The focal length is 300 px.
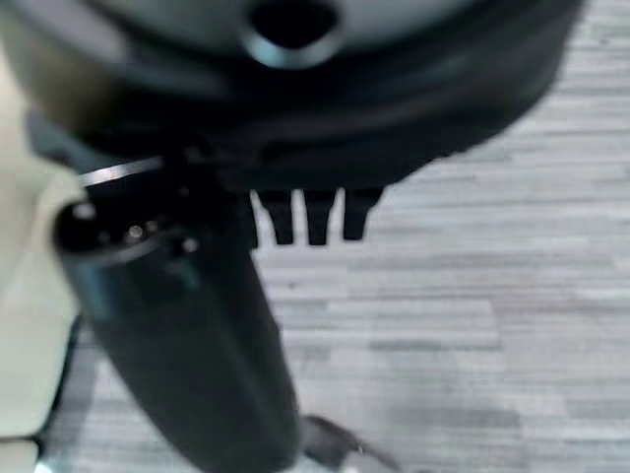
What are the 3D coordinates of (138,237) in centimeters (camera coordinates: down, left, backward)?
(-0.2, 3.6, -6.0)

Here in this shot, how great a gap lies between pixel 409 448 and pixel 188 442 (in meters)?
0.60

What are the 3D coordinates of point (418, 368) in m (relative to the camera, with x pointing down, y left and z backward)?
(0.250, -0.213, -0.606)

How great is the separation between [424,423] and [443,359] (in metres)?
0.12

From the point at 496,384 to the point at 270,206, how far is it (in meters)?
0.65

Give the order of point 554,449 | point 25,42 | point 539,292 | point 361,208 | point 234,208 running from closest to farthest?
point 25,42, point 234,208, point 361,208, point 554,449, point 539,292

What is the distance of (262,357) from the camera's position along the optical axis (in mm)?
82

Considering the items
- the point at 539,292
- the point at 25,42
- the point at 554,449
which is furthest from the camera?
the point at 539,292

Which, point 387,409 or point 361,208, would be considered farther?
point 387,409

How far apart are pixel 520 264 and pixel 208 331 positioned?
0.75 meters

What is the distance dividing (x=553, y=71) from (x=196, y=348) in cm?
9.2

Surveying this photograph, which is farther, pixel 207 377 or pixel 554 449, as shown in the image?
pixel 554 449

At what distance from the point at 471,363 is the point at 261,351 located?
2.094 ft

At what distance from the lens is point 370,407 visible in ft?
1.93

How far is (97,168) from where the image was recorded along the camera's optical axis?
57mm

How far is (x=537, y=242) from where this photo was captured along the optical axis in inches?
26.13

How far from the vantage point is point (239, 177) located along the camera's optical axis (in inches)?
2.60

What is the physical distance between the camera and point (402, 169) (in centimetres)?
6.5

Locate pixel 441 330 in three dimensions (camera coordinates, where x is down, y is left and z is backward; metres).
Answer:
(0.180, -0.269, -0.629)

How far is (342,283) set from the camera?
0.71 metres

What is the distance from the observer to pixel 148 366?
0.07 metres

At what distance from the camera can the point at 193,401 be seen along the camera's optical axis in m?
0.08
